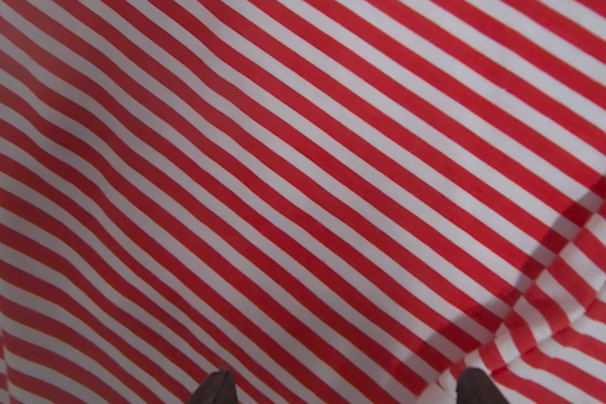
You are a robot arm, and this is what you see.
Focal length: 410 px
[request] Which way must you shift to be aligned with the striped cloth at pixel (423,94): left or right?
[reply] Right.
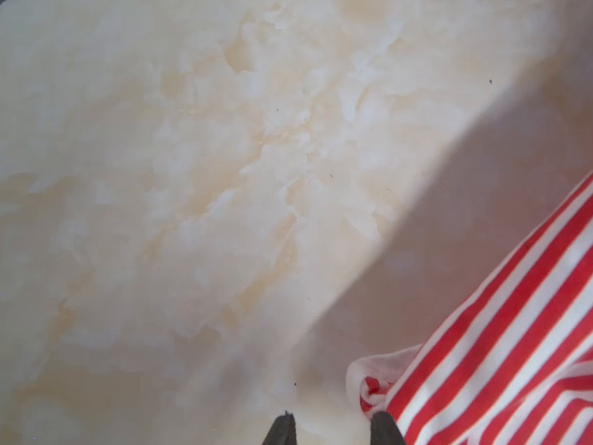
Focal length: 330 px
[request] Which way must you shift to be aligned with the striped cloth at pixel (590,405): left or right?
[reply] Right.
